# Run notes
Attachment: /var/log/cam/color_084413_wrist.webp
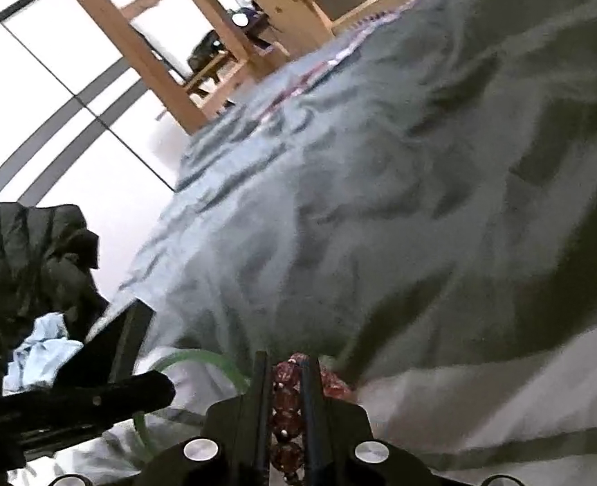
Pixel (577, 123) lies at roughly 8 in from the camera.
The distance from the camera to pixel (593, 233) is 6 in.
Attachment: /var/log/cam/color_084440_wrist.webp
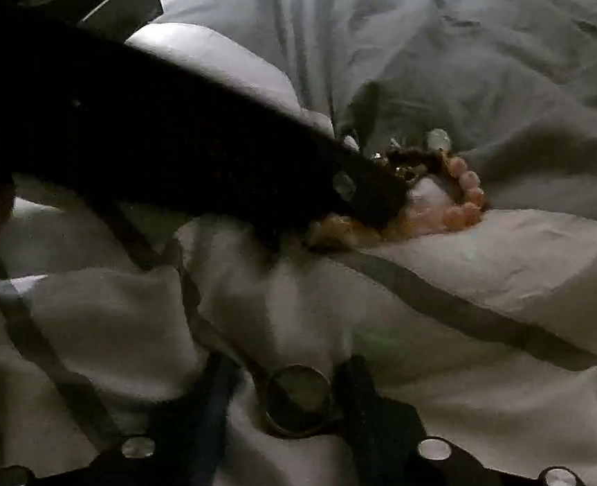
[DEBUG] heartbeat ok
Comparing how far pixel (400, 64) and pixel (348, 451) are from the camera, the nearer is pixel (348, 451).
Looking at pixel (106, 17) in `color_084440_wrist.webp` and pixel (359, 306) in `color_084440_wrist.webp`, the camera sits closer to pixel (359, 306) in `color_084440_wrist.webp`.
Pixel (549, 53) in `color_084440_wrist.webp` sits 9 in from the camera.
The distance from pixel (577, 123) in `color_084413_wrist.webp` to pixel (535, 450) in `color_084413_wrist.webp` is 7 in.
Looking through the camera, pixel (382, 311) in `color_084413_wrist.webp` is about 9 in away.
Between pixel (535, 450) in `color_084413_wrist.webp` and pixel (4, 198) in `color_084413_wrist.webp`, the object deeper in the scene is pixel (4, 198) in `color_084413_wrist.webp`.
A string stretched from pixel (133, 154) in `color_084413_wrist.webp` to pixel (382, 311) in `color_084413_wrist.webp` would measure 97 in.
